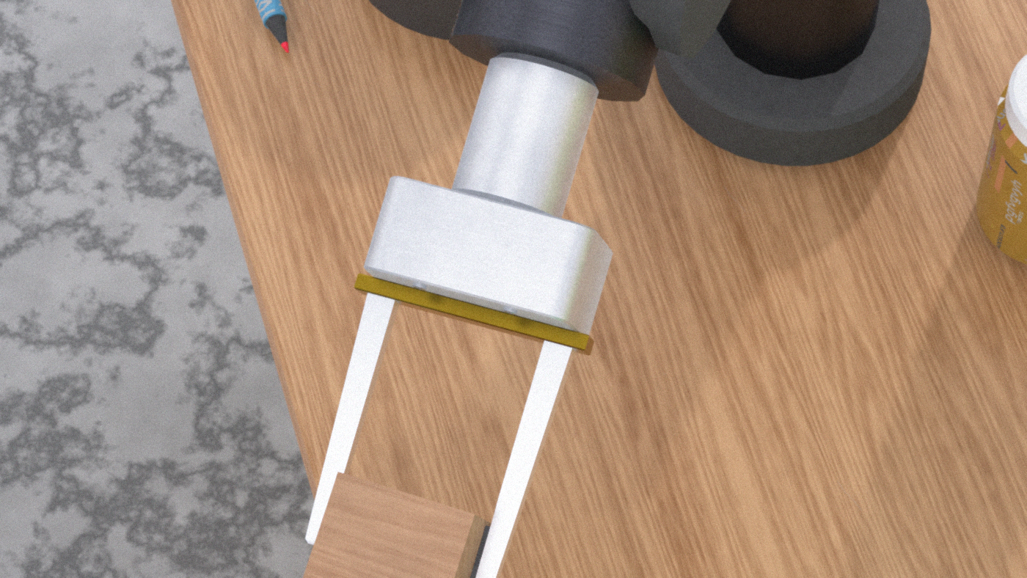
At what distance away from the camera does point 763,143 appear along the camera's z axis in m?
1.494

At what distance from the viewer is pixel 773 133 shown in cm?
148.7

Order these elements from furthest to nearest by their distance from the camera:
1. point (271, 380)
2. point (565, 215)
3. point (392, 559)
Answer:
point (271, 380) > point (565, 215) > point (392, 559)

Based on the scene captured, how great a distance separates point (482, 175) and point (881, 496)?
32.5 centimetres

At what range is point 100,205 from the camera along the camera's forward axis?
7.470ft

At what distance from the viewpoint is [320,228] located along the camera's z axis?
1.489 meters

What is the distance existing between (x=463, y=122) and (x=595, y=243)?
1.207 feet

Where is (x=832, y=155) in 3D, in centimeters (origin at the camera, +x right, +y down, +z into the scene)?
(14.5, -6.1, 150.3)

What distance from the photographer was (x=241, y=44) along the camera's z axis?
5.067 ft

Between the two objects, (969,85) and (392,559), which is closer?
(392,559)

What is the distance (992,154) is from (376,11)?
304mm

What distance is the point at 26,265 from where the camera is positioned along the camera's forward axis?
2249 mm

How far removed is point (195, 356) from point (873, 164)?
2.630 feet

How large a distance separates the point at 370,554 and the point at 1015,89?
1.369ft

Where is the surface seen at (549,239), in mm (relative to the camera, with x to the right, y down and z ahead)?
(12, -17, 1155)

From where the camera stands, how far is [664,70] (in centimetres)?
151.4

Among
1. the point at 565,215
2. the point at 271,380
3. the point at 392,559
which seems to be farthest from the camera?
the point at 271,380

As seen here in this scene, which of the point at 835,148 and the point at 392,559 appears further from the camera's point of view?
the point at 835,148

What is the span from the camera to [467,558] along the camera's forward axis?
3.789 ft

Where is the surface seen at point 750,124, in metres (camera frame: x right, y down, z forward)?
(0.107, -0.074, 1.486)

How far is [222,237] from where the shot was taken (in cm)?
226.4

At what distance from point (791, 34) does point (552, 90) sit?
0.317 meters

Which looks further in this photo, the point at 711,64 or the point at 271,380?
the point at 271,380
